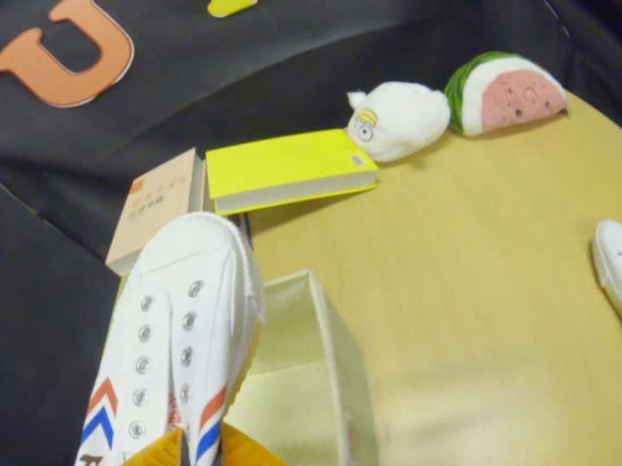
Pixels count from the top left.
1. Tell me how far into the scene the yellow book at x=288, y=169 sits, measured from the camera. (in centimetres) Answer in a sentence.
The yellow book at x=288, y=169 appears at a camera distance of 54.2 cm.
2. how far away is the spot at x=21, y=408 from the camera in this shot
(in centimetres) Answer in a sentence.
The z-distance from the camera to the spot at x=21, y=408 is 50.2 cm.
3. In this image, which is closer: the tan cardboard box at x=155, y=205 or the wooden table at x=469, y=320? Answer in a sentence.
Of the two, the tan cardboard box at x=155, y=205 and the wooden table at x=469, y=320, the one nearest the camera is the wooden table.
